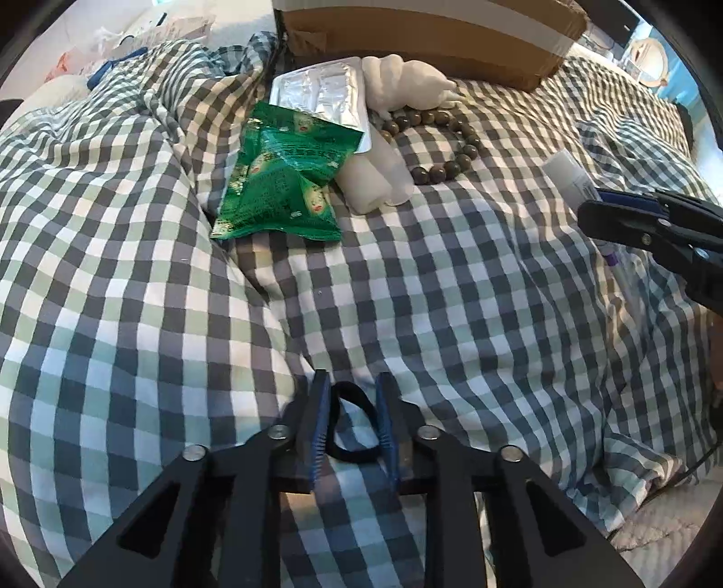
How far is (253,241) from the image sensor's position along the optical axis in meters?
0.134

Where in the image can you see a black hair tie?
(350, 423)

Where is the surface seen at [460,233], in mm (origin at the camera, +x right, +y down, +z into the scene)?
(59, -41, 137)

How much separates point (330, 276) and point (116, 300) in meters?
0.094

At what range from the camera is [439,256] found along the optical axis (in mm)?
135

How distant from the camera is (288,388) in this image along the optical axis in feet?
0.327

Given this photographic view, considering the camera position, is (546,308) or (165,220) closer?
(165,220)

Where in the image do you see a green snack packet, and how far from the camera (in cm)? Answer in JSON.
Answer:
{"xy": [283, 180], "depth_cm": 11.9}

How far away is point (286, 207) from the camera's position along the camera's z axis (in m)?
0.124

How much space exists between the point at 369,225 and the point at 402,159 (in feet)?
0.196

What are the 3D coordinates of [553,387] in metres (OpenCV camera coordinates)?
(0.110, 0.042, 0.117)

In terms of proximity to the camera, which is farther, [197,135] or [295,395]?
[197,135]

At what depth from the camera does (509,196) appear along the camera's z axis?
0.146 meters

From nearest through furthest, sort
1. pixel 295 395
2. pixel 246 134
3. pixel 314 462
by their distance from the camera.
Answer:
pixel 314 462 → pixel 295 395 → pixel 246 134

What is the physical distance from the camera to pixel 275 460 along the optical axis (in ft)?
0.223

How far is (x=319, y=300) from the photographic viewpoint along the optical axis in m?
0.127

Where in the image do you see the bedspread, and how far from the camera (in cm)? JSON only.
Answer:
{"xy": [452, 294], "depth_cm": 13.0}

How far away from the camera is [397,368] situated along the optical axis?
123 mm

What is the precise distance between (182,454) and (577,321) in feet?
0.634

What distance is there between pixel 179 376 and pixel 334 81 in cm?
18.6

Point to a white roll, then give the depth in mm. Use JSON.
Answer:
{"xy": [371, 177], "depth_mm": 141}

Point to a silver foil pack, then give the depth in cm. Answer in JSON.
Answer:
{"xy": [323, 92], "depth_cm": 13.7}
